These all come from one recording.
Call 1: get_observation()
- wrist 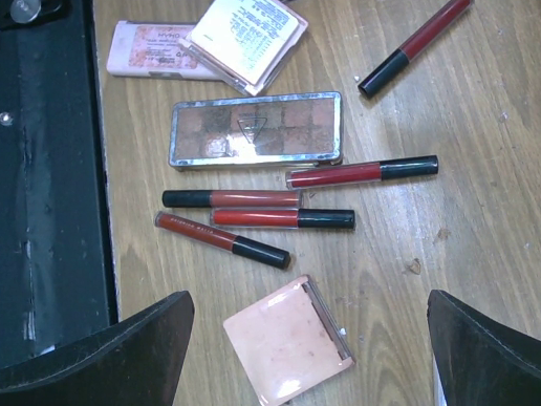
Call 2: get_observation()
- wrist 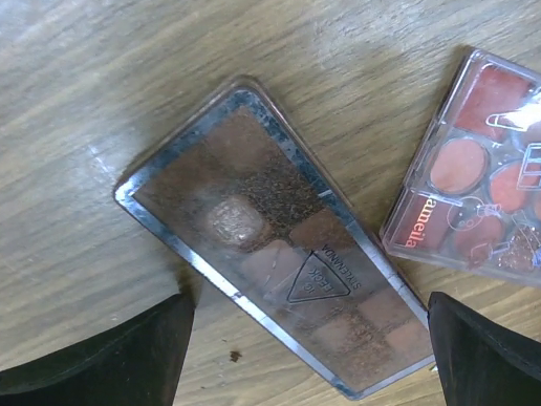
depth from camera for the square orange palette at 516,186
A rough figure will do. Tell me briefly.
Depth: 13 centimetres.
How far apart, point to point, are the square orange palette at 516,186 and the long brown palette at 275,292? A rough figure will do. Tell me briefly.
9 centimetres
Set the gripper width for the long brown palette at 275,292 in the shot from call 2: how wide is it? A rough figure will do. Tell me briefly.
Best guess: 5 centimetres.
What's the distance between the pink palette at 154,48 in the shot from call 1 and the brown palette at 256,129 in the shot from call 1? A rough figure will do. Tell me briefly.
Roughly 11 centimetres.
